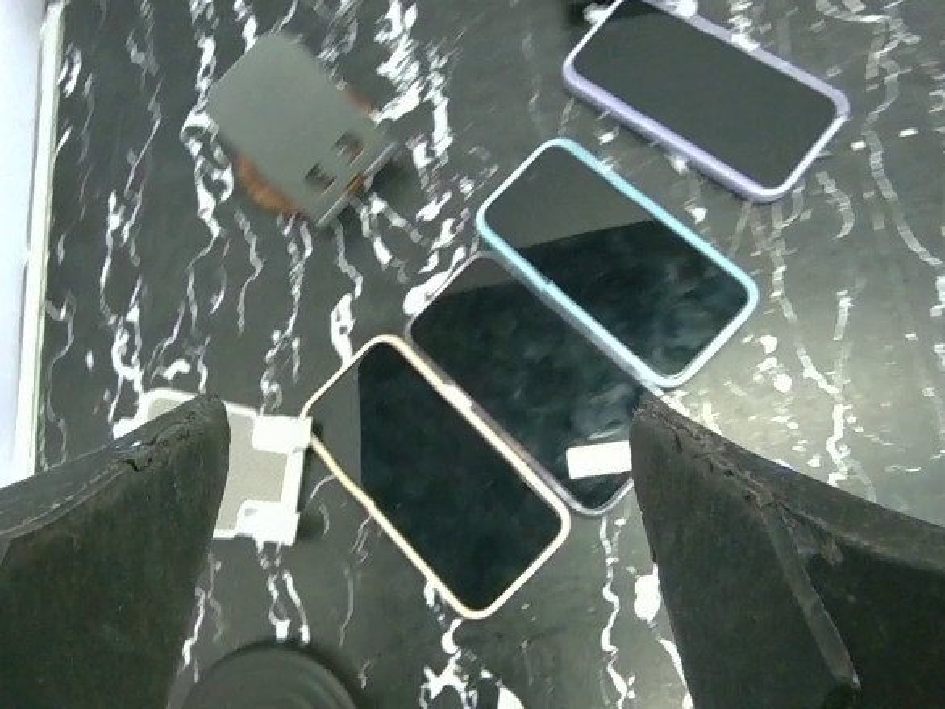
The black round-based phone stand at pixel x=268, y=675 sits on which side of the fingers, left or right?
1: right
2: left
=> 2
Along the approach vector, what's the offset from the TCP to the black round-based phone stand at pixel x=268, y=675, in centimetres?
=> 1.2 centimeters
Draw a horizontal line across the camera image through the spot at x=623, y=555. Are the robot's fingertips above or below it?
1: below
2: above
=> 2
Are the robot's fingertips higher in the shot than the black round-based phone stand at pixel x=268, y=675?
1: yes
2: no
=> 1
